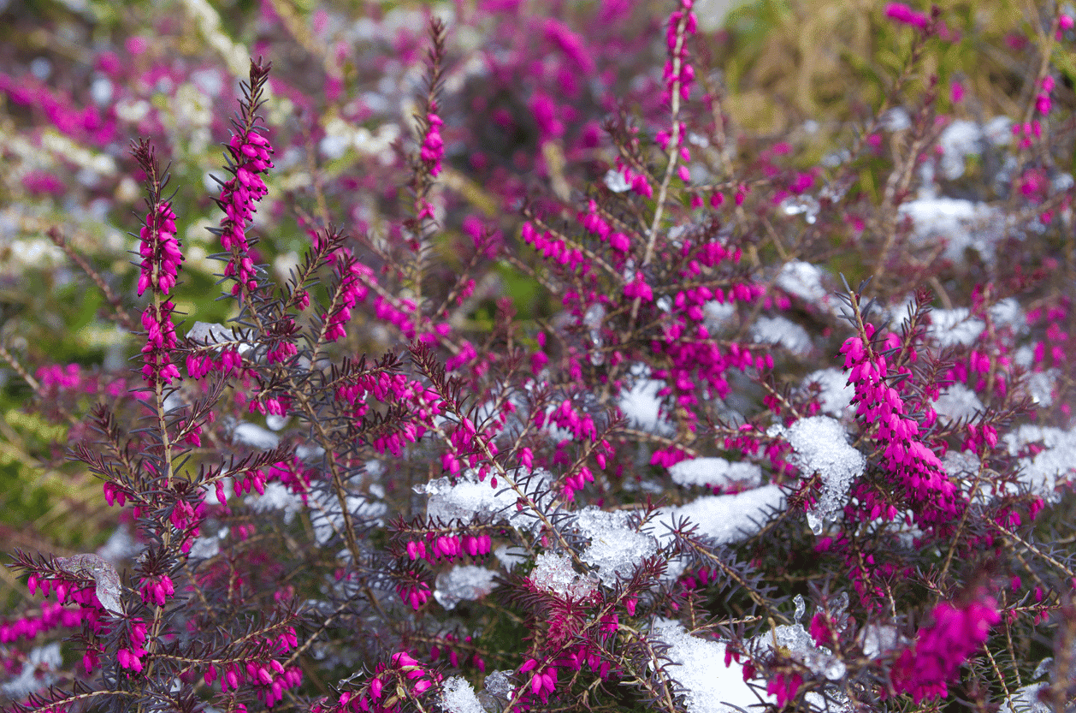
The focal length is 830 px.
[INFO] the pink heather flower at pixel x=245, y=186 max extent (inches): 2
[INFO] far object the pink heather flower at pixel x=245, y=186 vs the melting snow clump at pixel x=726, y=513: melting snow clump
